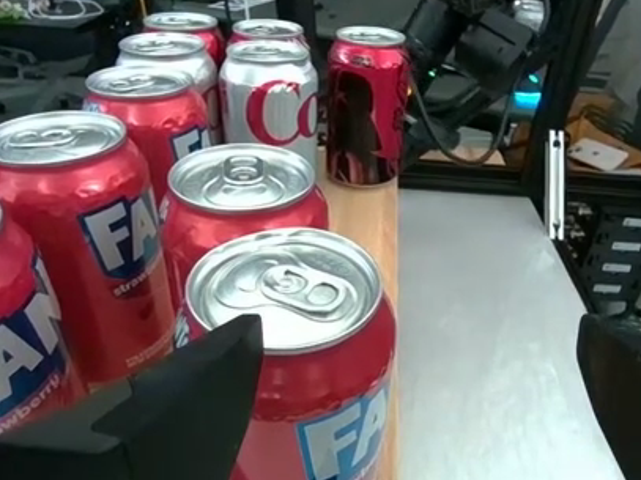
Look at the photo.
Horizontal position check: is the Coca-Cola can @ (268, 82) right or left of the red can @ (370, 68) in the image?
left
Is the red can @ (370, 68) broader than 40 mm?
Yep
